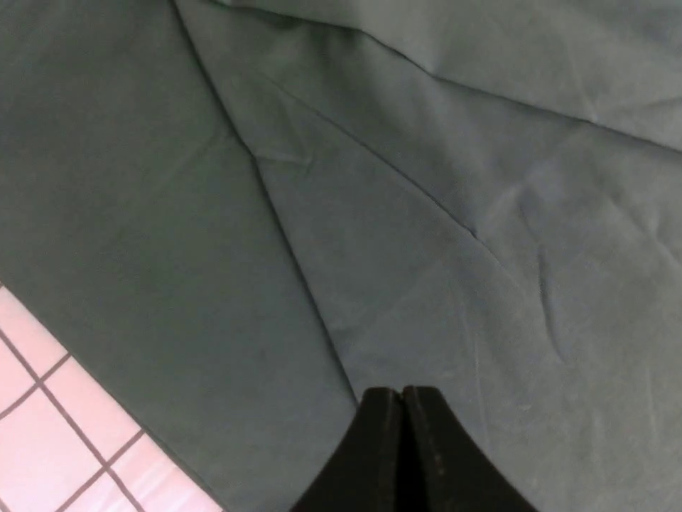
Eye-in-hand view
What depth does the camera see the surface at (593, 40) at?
roughly 292 mm
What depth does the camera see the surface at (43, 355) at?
roughly 297 mm
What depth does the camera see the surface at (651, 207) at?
roughly 266 mm
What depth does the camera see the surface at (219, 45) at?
roughly 328 mm
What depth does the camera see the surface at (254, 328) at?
roughly 283 mm
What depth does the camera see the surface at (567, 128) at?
roughly 283 mm
